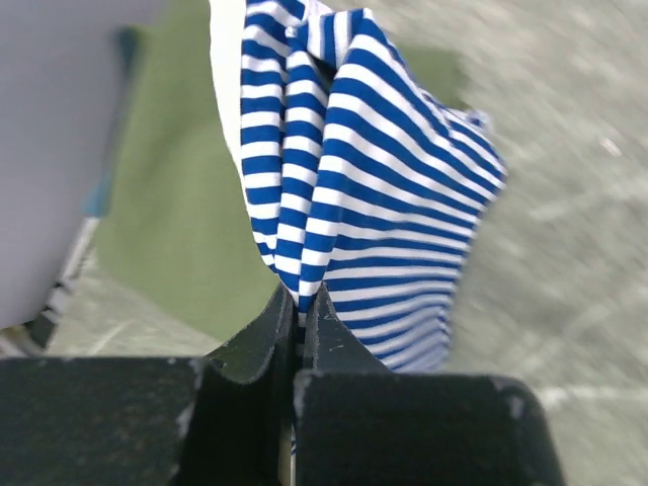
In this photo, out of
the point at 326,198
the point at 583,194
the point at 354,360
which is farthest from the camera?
the point at 583,194

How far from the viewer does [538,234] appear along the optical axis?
284mm

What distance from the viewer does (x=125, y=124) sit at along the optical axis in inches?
11.00

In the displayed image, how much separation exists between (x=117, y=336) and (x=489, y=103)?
1.247 feet

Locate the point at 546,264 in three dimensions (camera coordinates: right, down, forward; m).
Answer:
(0.161, 0.014, 0.284)

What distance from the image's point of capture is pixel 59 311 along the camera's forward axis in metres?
0.41

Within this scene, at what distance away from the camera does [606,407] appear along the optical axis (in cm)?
27.9

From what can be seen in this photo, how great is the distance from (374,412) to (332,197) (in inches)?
3.74

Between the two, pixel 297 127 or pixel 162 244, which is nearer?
pixel 297 127

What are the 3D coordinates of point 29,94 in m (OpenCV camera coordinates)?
(-0.216, -0.111, 0.289)

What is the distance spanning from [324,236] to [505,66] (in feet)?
0.80

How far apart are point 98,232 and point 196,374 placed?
0.31m

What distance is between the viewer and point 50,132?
31.9cm

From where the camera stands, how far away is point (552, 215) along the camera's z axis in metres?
0.28

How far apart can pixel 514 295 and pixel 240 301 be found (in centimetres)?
20.2

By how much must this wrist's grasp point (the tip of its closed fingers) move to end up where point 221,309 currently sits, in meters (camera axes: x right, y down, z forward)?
(-0.070, 0.030, 0.148)

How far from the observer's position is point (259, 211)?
0.430 feet

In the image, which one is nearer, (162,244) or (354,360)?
(354,360)

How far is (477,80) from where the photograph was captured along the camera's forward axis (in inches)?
11.34

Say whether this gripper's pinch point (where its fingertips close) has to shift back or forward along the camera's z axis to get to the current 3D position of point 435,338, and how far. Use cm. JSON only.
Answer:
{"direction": "forward", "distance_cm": 11.2}

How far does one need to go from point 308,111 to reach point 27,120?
11.20 inches

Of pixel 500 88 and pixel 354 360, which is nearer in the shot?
pixel 354 360

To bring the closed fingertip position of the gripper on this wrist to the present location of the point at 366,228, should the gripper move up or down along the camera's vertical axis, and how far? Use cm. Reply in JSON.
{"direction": "up", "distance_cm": 2.5}

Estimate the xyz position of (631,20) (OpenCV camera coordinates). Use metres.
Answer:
(0.207, -0.151, 0.263)

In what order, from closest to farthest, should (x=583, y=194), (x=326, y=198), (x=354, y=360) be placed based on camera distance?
(x=354, y=360), (x=326, y=198), (x=583, y=194)

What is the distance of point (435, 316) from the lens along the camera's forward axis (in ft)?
0.84

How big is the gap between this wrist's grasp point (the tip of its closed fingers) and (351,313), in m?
0.03
